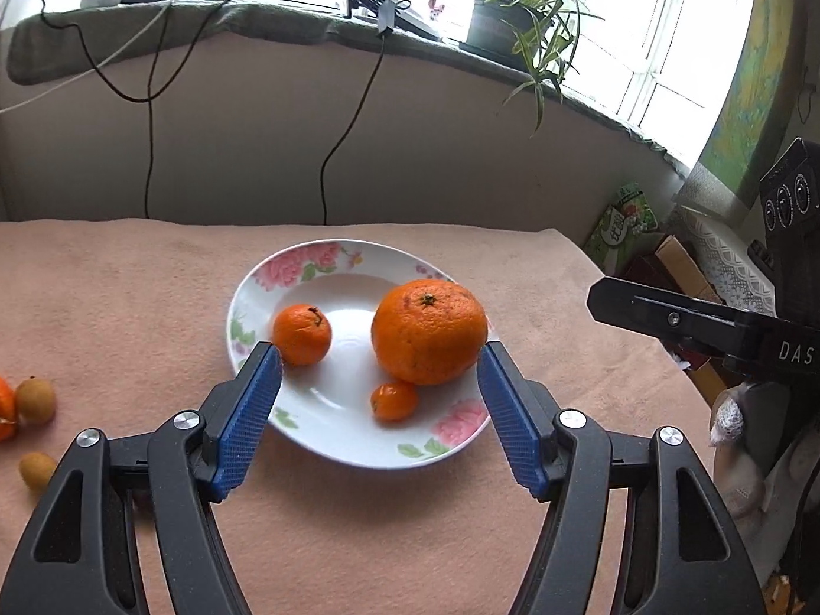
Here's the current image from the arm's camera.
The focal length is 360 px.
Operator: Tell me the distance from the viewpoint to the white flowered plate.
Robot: 196 millimetres.
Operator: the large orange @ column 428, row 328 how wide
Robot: 68 millimetres.
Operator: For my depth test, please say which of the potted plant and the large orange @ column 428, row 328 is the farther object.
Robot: The potted plant.
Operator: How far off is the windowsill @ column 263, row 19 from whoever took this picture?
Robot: 326 millimetres.
